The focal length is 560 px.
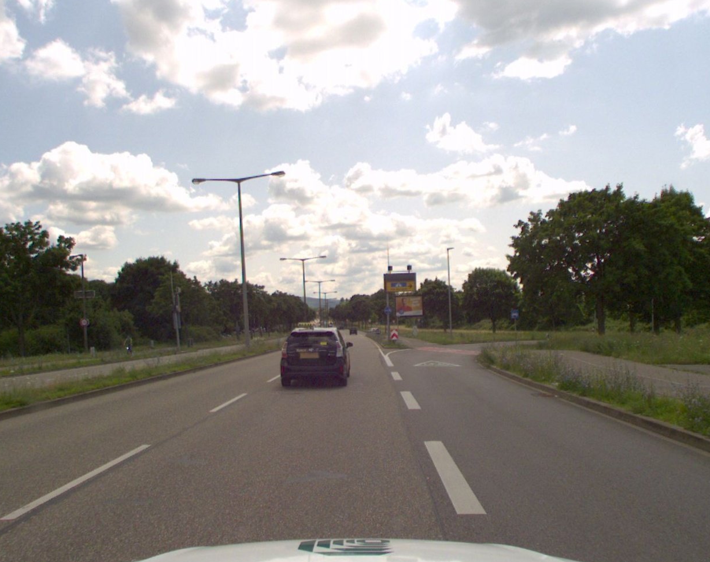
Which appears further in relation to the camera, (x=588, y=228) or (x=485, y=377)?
(x=588, y=228)

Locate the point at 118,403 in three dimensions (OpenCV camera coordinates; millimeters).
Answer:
(-4896, 2501, 11230)

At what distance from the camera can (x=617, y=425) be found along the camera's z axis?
8345mm

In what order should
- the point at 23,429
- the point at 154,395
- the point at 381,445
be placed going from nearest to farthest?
1. the point at 381,445
2. the point at 23,429
3. the point at 154,395

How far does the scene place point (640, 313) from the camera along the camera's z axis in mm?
73742

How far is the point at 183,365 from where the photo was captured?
19.6 metres

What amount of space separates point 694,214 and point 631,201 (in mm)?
13081

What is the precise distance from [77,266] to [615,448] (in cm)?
4985

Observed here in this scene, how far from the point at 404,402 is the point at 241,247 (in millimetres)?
24151

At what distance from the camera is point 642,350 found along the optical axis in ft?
68.2

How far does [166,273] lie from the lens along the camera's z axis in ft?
247

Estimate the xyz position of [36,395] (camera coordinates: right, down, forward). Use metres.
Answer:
(-6.50, 2.30, 11.02)

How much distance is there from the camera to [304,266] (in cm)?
6841

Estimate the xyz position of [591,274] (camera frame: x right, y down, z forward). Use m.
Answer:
(20.69, -0.38, 50.25)

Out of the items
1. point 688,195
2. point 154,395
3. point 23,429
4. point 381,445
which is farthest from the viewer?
point 688,195

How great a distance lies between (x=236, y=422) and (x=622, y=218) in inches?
1591

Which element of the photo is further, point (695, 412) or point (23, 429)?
point (23, 429)

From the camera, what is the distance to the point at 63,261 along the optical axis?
47.1 m

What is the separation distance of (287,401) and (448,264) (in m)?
43.0

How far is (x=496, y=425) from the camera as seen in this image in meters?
8.42

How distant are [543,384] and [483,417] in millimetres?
5210

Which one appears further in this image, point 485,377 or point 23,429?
point 485,377

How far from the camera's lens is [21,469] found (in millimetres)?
5810
